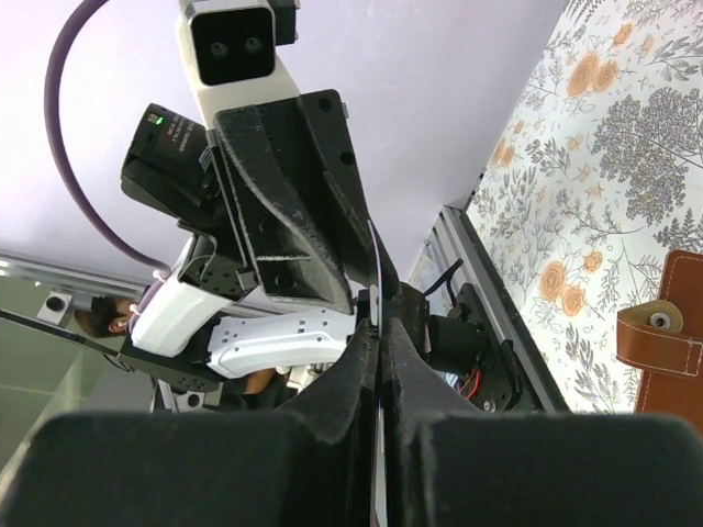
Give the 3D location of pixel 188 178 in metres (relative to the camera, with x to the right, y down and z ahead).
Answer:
(-0.104, -0.055, 0.313)

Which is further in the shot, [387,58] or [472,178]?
[472,178]

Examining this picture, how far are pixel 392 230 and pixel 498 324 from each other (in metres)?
0.335

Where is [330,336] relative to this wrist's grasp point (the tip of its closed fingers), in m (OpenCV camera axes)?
(-0.031, 0.057, 0.354)

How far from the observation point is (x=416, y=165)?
2.447 ft

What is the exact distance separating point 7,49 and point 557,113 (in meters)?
0.687

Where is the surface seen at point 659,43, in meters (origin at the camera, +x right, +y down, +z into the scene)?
(0.257, -0.184, 0.378)

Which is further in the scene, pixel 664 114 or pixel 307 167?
pixel 664 114

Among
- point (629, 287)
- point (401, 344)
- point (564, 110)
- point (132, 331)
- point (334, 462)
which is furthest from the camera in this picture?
point (132, 331)

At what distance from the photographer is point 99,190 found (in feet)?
2.468

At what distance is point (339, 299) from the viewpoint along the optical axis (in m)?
0.212

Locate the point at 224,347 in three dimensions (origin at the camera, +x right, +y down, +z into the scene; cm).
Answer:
(-14.5, 9.7, 55.7)

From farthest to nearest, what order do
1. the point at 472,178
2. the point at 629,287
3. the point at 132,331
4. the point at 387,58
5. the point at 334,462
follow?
the point at 472,178
the point at 387,58
the point at 132,331
the point at 629,287
the point at 334,462

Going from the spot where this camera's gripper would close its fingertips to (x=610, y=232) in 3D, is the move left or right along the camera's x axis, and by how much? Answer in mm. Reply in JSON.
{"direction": "right", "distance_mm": 206}

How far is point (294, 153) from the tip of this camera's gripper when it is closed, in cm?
13.4

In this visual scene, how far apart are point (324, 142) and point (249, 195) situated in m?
0.048

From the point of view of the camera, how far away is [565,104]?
1.624ft

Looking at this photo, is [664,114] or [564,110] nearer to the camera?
[664,114]

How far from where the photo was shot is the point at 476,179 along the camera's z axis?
76.2 centimetres

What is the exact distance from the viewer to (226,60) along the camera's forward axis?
0.253 meters

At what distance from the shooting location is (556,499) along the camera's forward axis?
1.12 inches

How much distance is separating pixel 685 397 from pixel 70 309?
897 millimetres

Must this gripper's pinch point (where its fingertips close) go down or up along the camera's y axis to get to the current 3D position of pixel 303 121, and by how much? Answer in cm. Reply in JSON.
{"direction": "up", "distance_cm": 9.4}

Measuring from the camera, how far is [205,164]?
0.314 meters

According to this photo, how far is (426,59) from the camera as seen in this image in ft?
2.163

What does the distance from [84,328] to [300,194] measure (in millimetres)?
762

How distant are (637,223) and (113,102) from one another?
66.6cm
